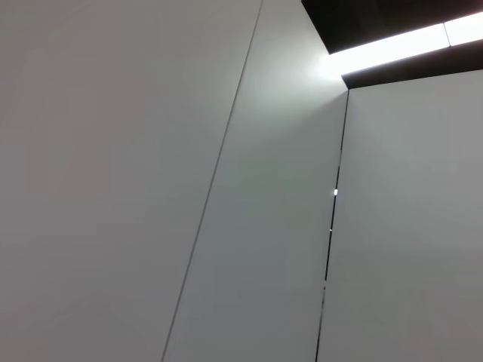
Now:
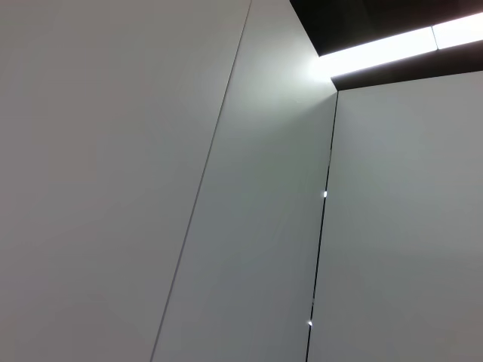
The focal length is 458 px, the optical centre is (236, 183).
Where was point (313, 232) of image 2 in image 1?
[323, 231]
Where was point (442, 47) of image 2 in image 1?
[455, 43]
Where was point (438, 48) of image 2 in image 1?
[450, 45]
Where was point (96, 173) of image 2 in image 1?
[108, 175]
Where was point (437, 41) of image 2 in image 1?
[449, 38]
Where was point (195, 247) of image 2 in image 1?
[205, 247]
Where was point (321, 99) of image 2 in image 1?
[332, 98]
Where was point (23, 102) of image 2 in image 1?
[37, 106]
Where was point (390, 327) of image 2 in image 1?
[400, 327]
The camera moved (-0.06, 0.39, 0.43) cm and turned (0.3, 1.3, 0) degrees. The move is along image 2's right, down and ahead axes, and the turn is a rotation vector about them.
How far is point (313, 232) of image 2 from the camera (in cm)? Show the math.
Match in image 1: (323, 231)
Lens distortion: small
With the camera's turn undone = (323, 231) rotated by (-0.3, -1.3, 0) degrees = (312, 233)
Shift in x = 312 - 313 = -1 px, too small to triangulate
Depth by eye ≈ 95.2 cm
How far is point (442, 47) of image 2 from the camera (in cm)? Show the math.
Match in image 1: (455, 43)
Lens distortion: small
With the camera's turn undone = (455, 43) rotated by (-0.3, -1.3, 0) degrees = (442, 47)
Shift in x = 442 - 442 = 0 px, too small to triangulate
Depth by eye ≈ 215.0 cm
